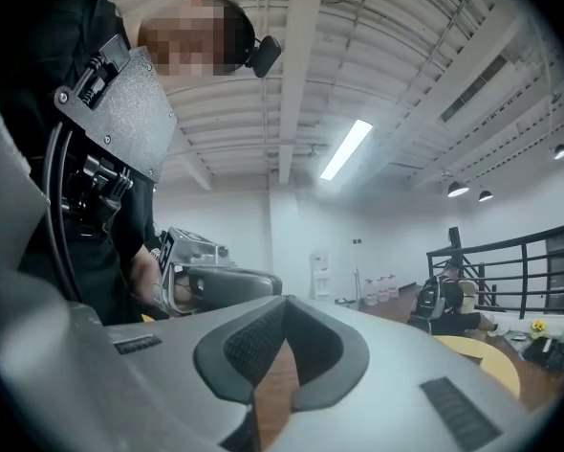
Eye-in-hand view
Query: If I'm looking through this camera, how far away is point (175,175)?
Result: About 3.94 m from the camera.
Query: If I'm looking through this camera, how far away is point (345,104)?
Result: About 2.15 m from the camera.
Query: If I'm looking through this camera, how far away is point (283,118)?
Result: About 2.13 m from the camera.
Query: If I'm looking through this camera, how far away is point (337,169)?
Result: About 2.95 m from the camera.
Query: If I'm looking through this camera, how far away is point (409,215)?
Result: About 4.00 m from the camera.
Query: If I'm looking through this camera, how far away is point (366,283)?
Result: About 3.76 m from the camera.
Query: Is the gap between the camera and point (338,291) smaller than 6 m?
Result: Yes
